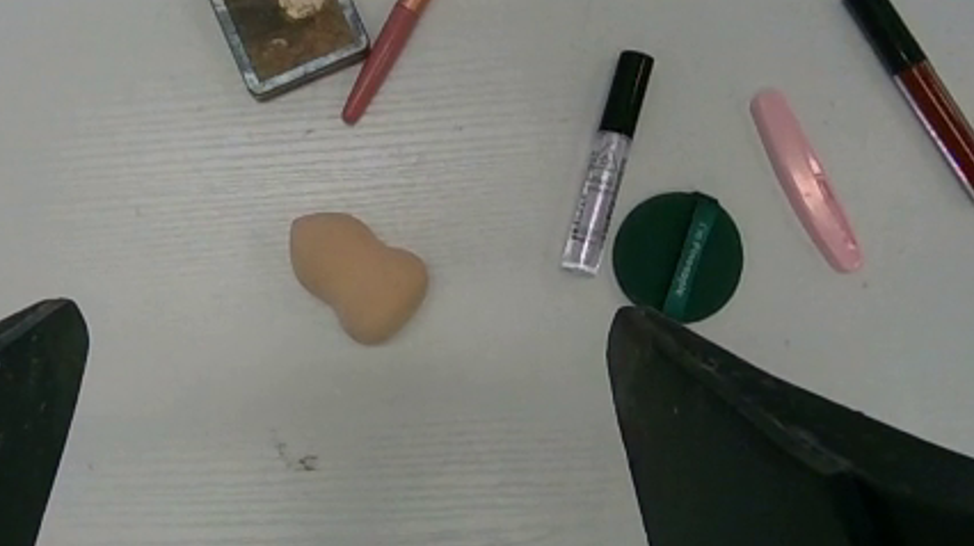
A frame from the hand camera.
Input: If the robot collected items in top-down order as shown in the photo, which of the beige sponge or the pink stick seen at [803, 179] would be collected earlier?
Output: the pink stick
Input: From the camera's view, to which side is the gripper displaced from the dark-red stick seen at [927, 90], right or left?
Output: left
Input: Viewing this image upside down (turned, not mirrored), which side of the beige sponge is the dark-green disc on, left or right?
Output: left
Input: Someone named the side of the beige sponge that the dark-red stick seen at [927, 90] is on and got it right. Which side did they name, left or right?
Output: right
Input: Mirror this picture across its horizontal midline: is the dark-green disc now left or right of centre?
Output: right
